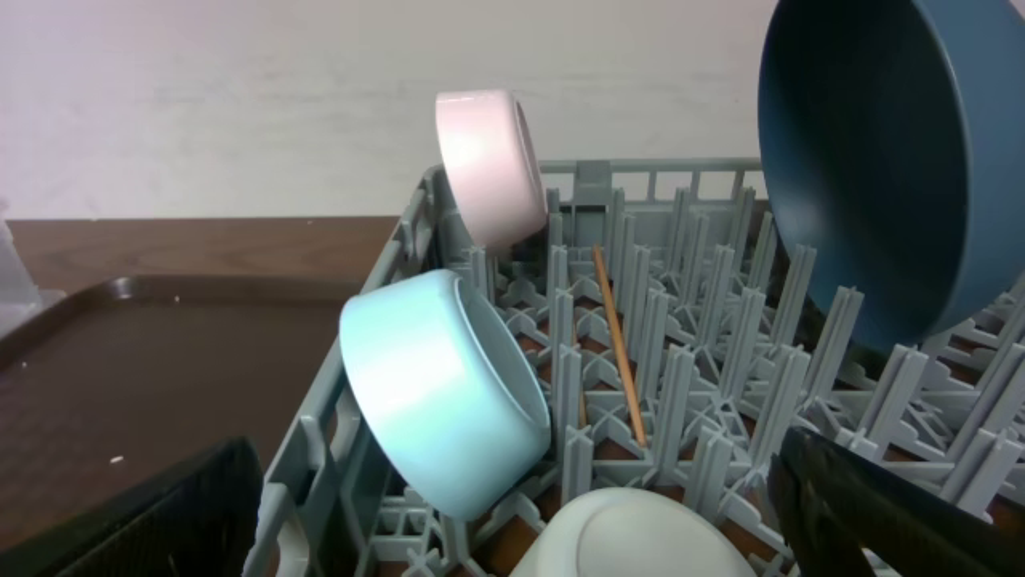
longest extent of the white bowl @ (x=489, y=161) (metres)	0.102
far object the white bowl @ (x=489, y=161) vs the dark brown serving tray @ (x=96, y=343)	dark brown serving tray
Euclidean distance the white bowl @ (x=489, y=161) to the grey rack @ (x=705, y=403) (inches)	7.9
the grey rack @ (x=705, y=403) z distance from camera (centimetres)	32.4
